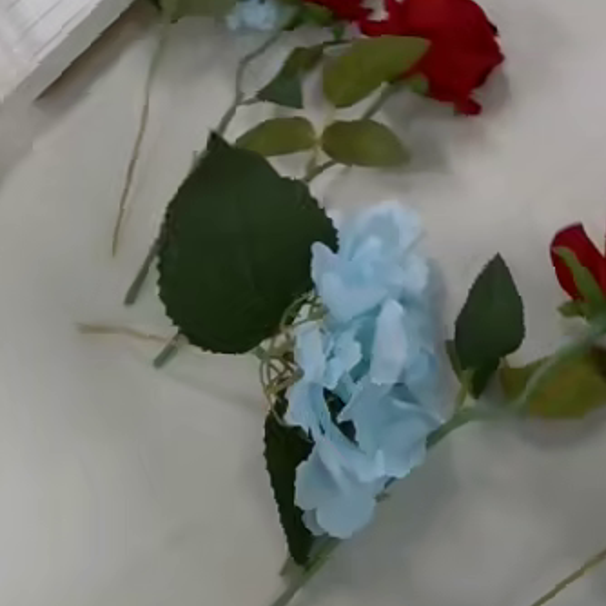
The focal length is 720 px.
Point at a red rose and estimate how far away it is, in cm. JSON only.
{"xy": [463, 44], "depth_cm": 41.4}
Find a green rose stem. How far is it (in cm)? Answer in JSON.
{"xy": [463, 416], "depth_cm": 36.8}
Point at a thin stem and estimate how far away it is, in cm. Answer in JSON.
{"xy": [167, 28], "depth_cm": 59.3}
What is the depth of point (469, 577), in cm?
34.7
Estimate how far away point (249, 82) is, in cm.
55.0
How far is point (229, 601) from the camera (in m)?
0.396
